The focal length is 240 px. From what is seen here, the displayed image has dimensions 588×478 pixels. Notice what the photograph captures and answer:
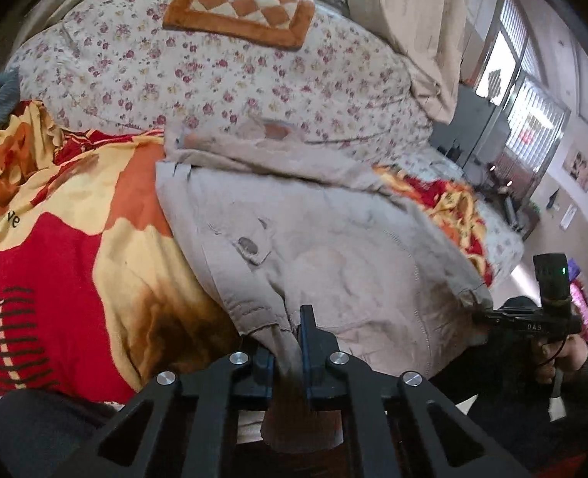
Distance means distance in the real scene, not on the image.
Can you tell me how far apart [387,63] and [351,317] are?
84.5cm

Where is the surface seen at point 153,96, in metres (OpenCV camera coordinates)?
(-0.299, -0.312, 0.376)

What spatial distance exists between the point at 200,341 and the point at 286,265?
0.096m

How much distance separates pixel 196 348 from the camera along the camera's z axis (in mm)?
140

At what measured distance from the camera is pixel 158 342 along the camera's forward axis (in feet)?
0.416

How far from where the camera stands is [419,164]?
0.680m

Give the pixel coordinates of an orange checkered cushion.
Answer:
[240, 15]

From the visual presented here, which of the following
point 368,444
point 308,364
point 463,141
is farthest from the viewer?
point 463,141

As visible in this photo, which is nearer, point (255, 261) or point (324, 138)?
point (255, 261)

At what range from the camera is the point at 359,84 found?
2.025 ft

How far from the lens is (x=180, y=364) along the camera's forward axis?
129 millimetres

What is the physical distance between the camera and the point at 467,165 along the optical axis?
0.835m

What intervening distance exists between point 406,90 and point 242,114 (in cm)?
64.4

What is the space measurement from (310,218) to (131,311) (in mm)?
213

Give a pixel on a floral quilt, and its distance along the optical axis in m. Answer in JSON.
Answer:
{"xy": [221, 77], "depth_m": 0.440}

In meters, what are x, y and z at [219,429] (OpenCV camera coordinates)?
(-0.020, 0.050, 0.045)

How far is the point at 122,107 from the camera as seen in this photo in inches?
13.72

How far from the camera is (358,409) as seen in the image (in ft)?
0.174

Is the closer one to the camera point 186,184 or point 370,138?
point 186,184
